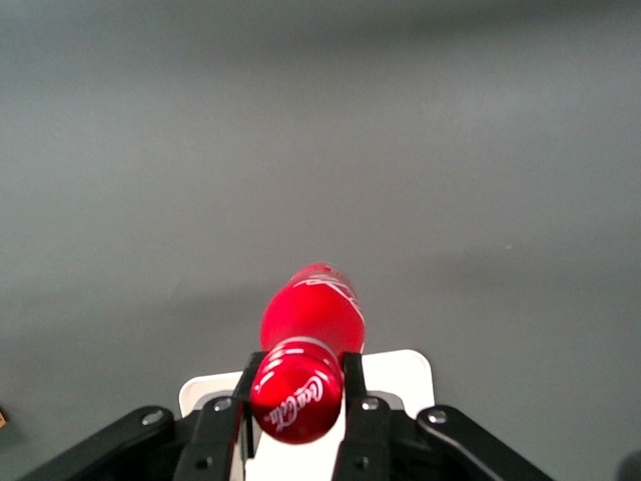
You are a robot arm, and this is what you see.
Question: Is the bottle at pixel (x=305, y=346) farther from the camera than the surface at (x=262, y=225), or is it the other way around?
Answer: The surface at (x=262, y=225)

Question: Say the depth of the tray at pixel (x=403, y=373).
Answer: 22.9 inches

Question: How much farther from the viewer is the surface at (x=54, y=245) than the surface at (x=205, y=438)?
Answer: 17.8 inches

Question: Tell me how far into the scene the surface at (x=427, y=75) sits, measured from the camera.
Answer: 20.3 inches

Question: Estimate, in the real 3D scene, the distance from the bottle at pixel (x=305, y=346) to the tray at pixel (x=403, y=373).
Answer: 19.5 inches

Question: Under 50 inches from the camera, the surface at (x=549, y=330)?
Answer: Yes

